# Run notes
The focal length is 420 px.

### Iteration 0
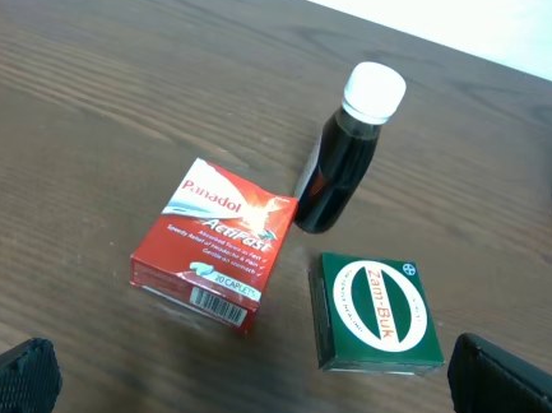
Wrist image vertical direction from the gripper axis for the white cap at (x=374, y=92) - Up.
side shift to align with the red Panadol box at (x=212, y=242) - Left by 0.7 in.
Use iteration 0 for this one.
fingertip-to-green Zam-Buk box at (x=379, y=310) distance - 6.2 in.

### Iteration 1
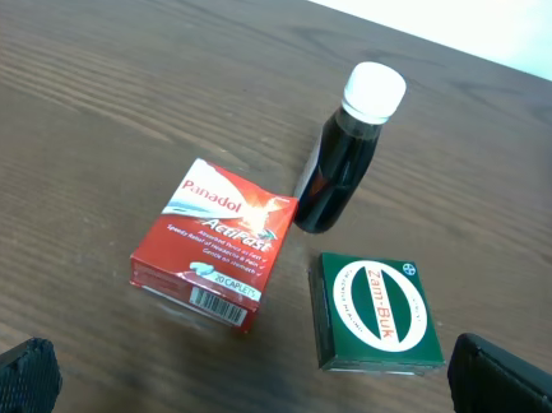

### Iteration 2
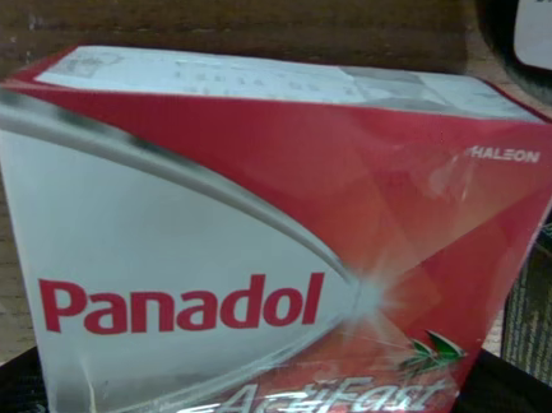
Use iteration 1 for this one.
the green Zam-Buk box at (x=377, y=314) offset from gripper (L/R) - Right by 2.9 in.
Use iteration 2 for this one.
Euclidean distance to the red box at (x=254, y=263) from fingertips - 1.9 in.
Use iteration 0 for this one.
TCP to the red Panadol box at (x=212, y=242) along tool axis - 5.0 in.
